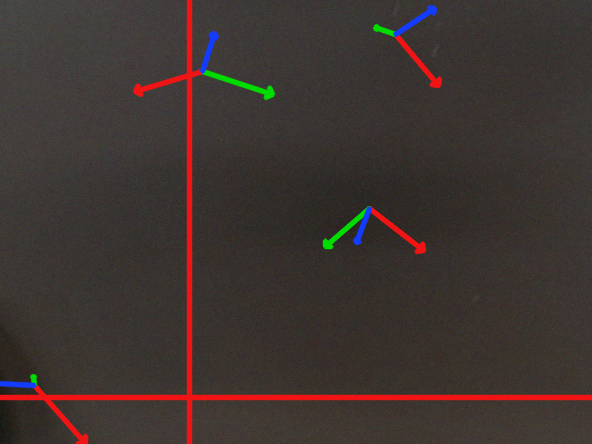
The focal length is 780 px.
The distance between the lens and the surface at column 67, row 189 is 44.8 cm.
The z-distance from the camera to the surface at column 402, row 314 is 40.5 cm.
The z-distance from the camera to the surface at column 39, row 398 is 53.6 cm.
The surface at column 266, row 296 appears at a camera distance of 43.1 cm.
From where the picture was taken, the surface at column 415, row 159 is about 36.5 cm away.
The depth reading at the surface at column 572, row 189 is 34.4 cm.
